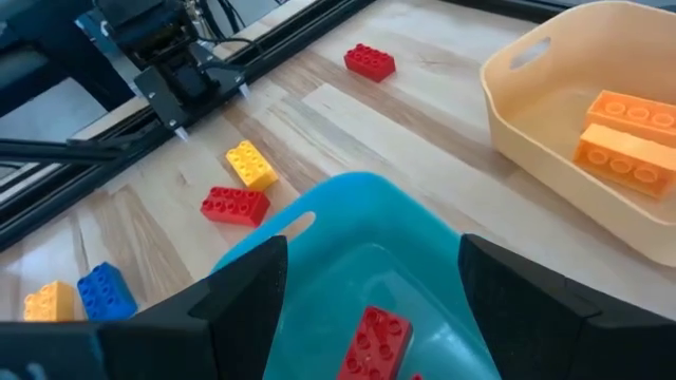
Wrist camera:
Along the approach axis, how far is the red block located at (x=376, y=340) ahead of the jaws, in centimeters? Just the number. 8.0
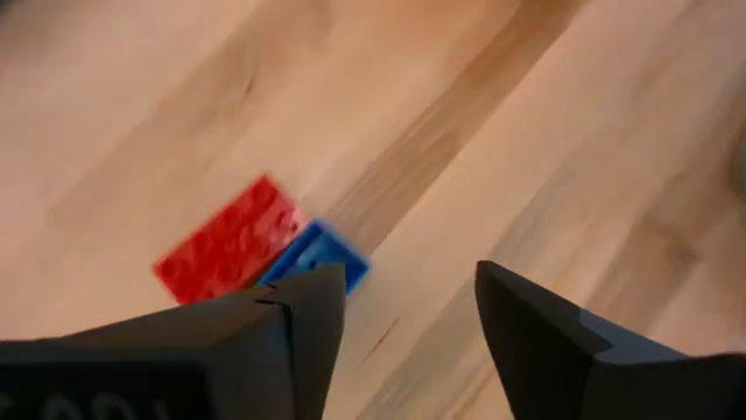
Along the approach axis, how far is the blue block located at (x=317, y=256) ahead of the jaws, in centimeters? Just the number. 4.3
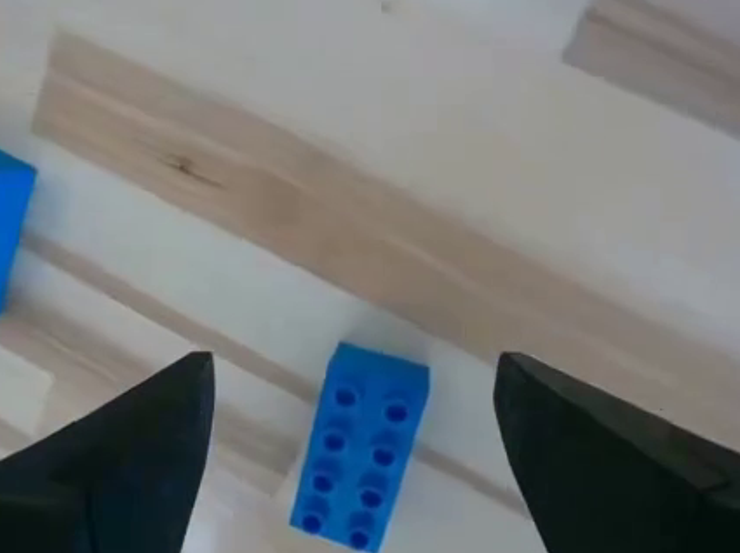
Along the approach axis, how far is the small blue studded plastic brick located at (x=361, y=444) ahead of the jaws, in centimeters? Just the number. 5.4
